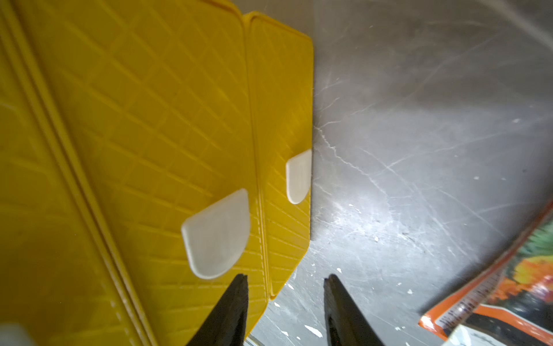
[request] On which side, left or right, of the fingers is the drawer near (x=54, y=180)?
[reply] left
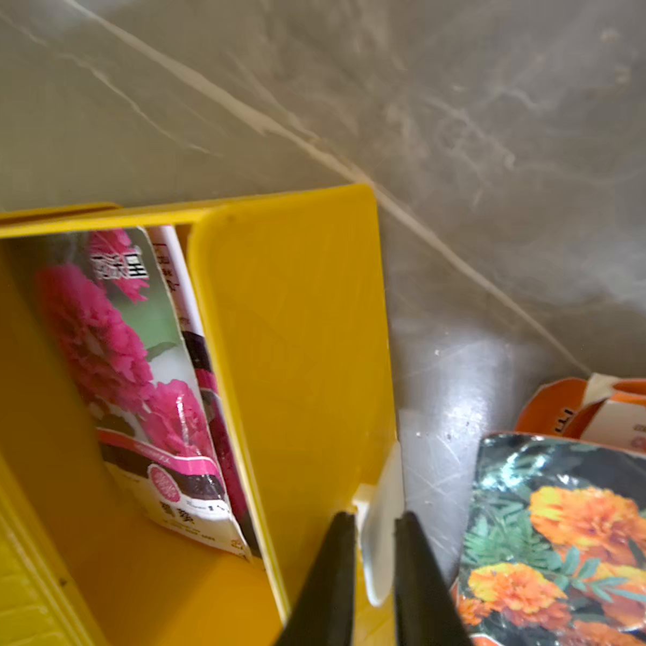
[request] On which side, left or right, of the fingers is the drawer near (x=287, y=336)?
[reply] left
